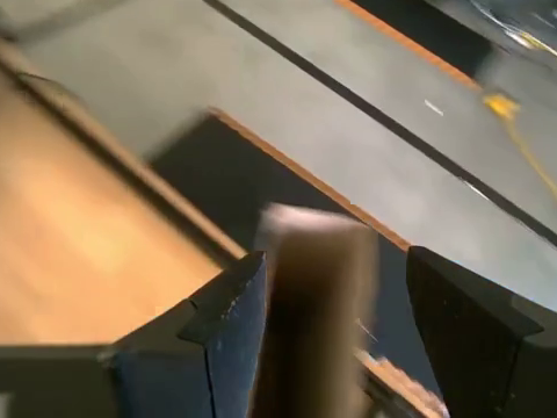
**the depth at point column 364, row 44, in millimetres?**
It's about 2095 millimetres away.

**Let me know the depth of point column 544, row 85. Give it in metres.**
2.183 metres from the camera.

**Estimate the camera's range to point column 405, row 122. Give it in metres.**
Depth: 1.863 metres.

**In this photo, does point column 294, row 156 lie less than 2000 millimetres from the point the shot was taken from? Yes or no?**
Yes

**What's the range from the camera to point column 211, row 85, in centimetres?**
Estimated at 178.1 centimetres.

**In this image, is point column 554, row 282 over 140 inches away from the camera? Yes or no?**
No

